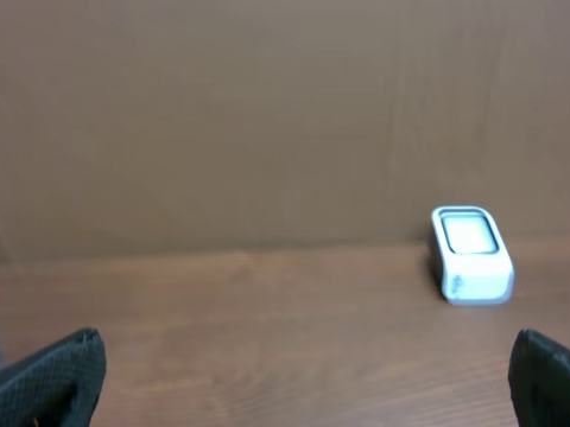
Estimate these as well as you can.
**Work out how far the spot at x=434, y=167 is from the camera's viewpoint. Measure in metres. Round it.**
Looks like 0.62 m.

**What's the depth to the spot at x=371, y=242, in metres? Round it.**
0.67 m.

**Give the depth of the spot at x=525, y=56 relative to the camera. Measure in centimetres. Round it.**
The spot at x=525, y=56 sits about 54 cm away.

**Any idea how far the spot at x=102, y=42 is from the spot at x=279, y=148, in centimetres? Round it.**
About 29 cm apart.

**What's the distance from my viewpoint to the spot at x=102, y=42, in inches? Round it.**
About 21 in from the camera.

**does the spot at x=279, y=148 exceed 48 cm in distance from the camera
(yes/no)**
Yes

